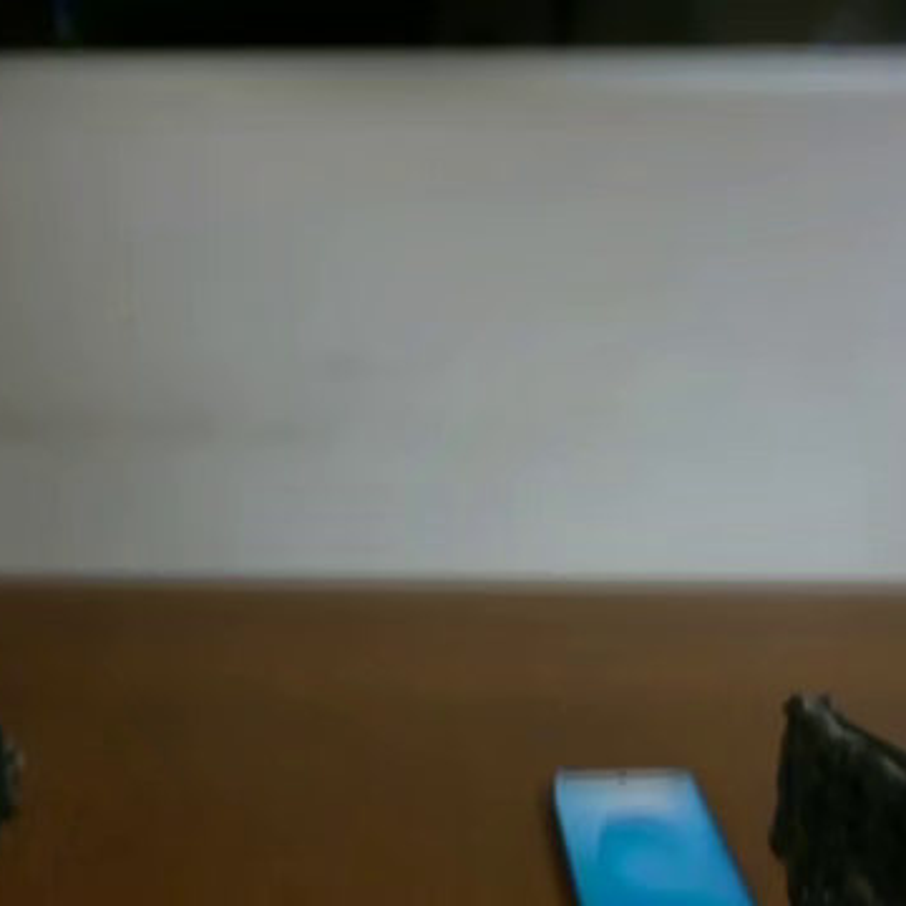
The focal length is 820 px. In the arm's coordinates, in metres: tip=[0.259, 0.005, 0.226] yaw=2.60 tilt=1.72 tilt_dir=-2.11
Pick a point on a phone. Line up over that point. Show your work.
Phone: at (648, 856)
Going straight down, the gripper lands: below the image
Gap right in the image ≈ 0.109 m
Gap up in the image ≈ 0.223 m
Image right, in the arm's axes = (cos(yaw), sin(yaw)) = (cos(2.60), sin(2.60)) = (-0.857, 0.516)
Image up, in the arm's axes = (-sin(yaw), cos(yaw)) = (-0.516, -0.857)
Move = gap right · image right + gap up · image up = 0.109 · (-0.857, 0.516) + 0.223 · (-0.516, -0.857) = (-0.208, -0.135) m
Goal = tip + move = (0.259, 0.005) + (-0.208, -0.135) = (0.051, -0.130) m
Distance to move = √((-0.208)² + (-0.135)²) = 0.248 m
Lined up already (within 0.02 m)? 0.248 ≥ 0.02, so no
